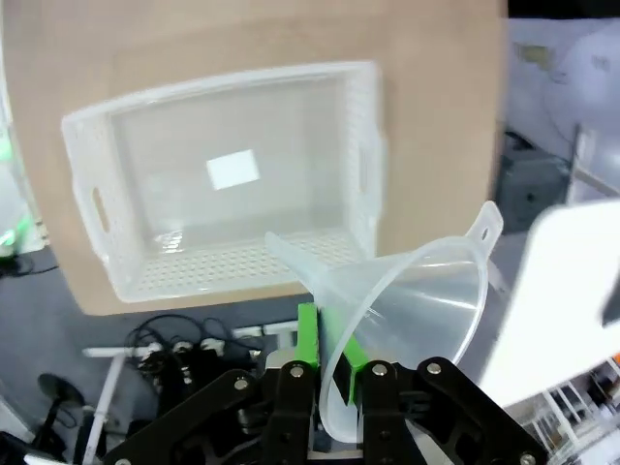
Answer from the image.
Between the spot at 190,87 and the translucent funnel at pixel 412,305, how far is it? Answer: 0.24 m
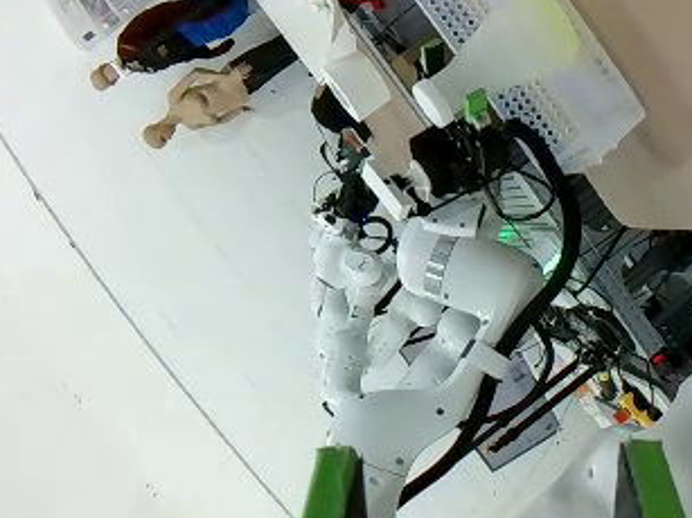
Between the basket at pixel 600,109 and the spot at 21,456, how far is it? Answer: 4.98 m
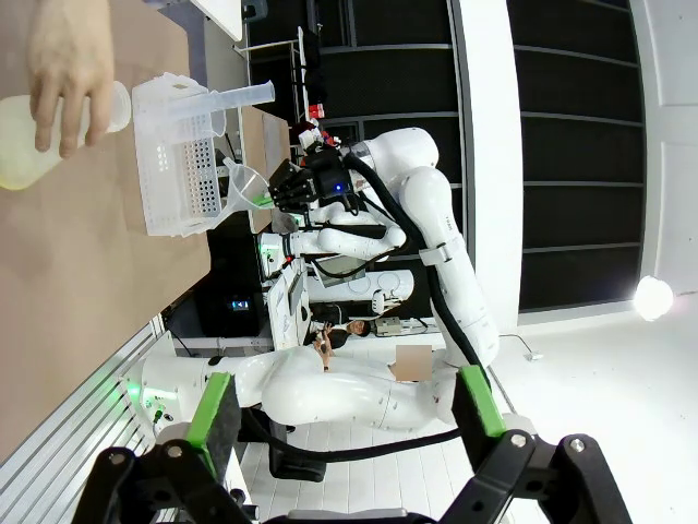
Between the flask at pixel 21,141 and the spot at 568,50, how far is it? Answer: 5.28 m
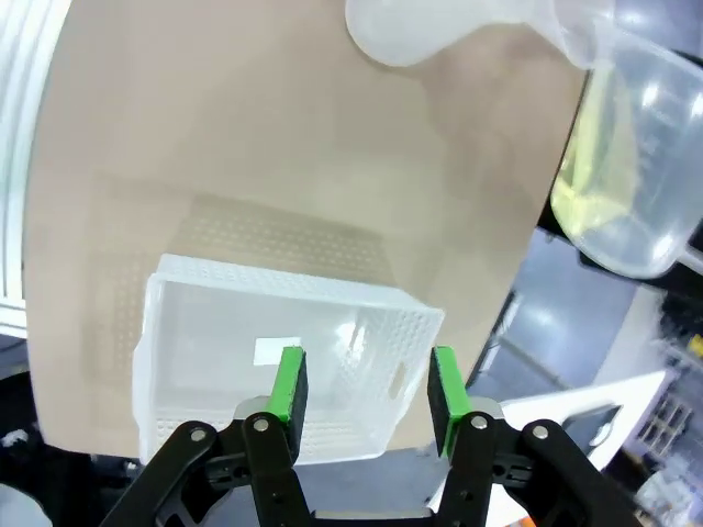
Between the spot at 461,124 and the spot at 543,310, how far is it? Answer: 2.12 m
